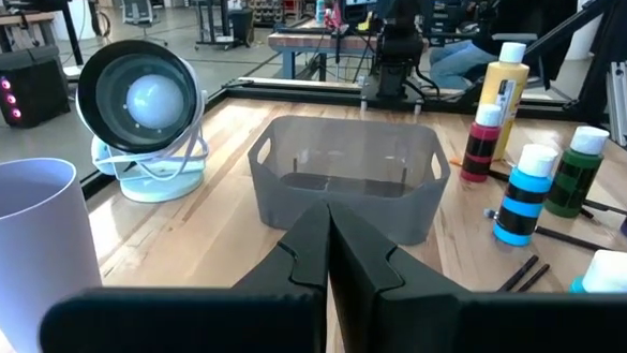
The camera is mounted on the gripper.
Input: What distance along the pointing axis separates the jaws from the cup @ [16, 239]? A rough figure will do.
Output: approx. 6 cm
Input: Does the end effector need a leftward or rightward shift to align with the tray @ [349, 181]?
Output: right
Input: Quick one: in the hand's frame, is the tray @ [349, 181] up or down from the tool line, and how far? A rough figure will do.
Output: down 13 cm
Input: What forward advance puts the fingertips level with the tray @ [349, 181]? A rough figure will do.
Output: approx. 33 cm
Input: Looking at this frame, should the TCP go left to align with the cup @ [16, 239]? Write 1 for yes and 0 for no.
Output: 1
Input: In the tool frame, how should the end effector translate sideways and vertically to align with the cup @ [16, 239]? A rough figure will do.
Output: left 16 cm and down 5 cm
